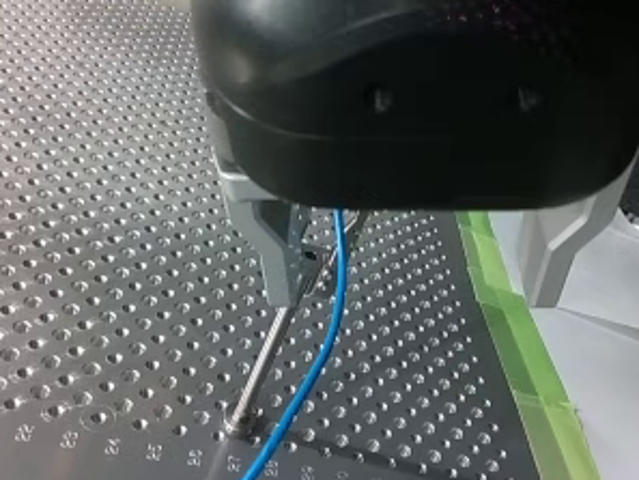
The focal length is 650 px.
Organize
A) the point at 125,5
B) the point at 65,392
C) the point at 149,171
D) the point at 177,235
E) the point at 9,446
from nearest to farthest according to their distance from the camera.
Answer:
the point at 9,446, the point at 65,392, the point at 177,235, the point at 149,171, the point at 125,5

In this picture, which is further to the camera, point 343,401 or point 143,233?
point 143,233

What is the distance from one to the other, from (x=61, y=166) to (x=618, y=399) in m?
0.455

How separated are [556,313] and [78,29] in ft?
1.737

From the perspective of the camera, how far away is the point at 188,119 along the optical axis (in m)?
0.603

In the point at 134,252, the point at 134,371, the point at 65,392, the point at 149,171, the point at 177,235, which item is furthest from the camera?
the point at 149,171

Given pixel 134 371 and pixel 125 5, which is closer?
pixel 134 371

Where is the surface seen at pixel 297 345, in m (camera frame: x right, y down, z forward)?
(-0.014, 0.068, 0.420)

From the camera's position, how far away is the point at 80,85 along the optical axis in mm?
582

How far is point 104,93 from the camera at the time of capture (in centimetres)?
58.6

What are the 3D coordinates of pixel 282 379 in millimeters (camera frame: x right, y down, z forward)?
(-22, 84, 393)

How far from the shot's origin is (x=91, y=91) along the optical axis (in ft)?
1.911

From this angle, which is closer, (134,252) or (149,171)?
(134,252)

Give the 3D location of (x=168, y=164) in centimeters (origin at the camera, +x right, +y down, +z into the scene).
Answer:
(-12.0, -6.0, 53.4)

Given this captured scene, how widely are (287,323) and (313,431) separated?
0.302ft

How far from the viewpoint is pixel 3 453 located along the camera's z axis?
30.5cm

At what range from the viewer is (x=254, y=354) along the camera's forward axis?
403mm

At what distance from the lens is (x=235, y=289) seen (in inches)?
17.48

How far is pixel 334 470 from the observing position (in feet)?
1.166

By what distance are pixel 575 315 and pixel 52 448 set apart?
0.438m

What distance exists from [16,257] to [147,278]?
0.075m

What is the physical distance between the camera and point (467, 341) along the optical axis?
19.20 inches

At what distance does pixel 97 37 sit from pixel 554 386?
0.533m
